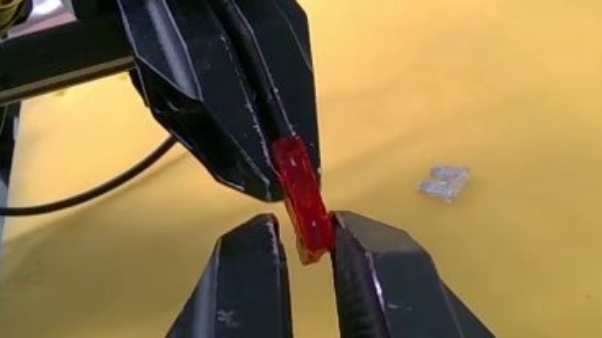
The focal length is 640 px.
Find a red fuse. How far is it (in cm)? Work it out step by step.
Location: (300, 198)
Endpoints: (288, 137), (321, 255)
Apparent size = √((321 - 288)² + (255 - 137)²) = 123 px
Physical size ≈ 1.9 cm
Distance = focal length · physical size / apparent size = 640 · 1.9 / 123 = 9.9 cm
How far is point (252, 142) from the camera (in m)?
0.109
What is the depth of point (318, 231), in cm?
9.6
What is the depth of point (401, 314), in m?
0.068
